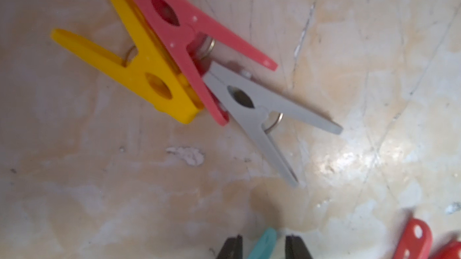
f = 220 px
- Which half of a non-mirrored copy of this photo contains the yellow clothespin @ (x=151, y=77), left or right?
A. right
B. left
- B
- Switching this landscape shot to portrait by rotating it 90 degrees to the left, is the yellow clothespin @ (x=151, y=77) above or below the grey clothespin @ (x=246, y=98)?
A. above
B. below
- B
